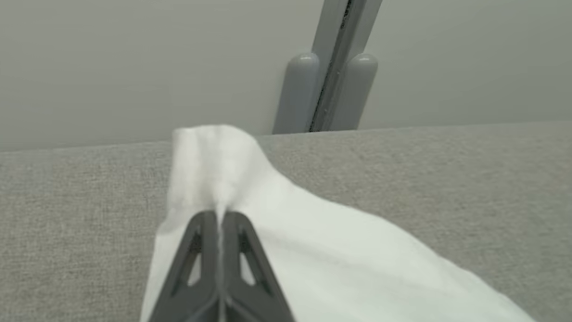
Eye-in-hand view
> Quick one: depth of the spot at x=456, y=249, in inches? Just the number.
7
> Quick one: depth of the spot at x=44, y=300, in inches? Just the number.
5
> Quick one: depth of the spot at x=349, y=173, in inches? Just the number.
8
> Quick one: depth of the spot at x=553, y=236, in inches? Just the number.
8
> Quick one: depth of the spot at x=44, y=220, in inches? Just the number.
6
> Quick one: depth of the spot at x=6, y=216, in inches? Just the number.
6
